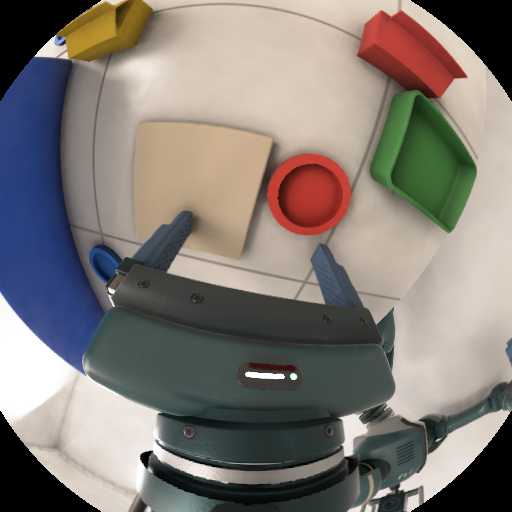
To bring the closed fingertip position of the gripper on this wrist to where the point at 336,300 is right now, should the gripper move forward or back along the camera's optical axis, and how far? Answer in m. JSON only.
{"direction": "back", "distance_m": 0.044}

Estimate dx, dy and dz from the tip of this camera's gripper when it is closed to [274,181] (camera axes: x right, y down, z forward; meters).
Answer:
(0.014, -0.038, -0.028)

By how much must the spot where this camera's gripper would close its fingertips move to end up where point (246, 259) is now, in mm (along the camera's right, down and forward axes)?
(-9, 20, 24)

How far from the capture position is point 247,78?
0.276 ft

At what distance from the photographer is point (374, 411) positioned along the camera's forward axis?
0.36 metres

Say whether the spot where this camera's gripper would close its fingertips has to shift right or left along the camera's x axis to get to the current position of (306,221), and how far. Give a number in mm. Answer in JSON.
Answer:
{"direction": "right", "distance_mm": 44}

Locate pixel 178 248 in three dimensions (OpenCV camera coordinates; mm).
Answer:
(-56, -5, 122)

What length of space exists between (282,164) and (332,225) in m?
0.07

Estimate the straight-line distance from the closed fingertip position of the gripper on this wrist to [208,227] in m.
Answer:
0.04

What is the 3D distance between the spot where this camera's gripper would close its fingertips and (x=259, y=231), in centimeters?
0.9

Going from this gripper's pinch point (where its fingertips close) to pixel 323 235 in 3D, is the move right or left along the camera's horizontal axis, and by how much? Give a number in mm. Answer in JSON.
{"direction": "right", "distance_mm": 63}

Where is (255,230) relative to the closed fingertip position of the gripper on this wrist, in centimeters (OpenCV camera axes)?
(0.0, -0.6, 0.6)

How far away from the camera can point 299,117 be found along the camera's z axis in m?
0.10

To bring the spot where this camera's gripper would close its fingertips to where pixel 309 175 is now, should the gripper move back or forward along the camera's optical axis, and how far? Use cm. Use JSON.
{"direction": "back", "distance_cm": 2.4}

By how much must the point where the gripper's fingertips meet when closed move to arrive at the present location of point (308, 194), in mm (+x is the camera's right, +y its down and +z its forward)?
(43, -34, -15)

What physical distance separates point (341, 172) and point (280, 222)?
64 mm

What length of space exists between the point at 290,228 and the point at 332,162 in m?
0.06

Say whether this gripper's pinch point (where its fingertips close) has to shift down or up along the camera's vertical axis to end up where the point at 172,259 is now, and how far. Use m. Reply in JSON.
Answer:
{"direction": "down", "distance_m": 0.019}

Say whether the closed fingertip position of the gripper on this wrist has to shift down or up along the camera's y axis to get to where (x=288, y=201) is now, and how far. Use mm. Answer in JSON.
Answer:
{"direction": "up", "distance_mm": 28}

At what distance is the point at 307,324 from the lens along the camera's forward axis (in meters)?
0.06
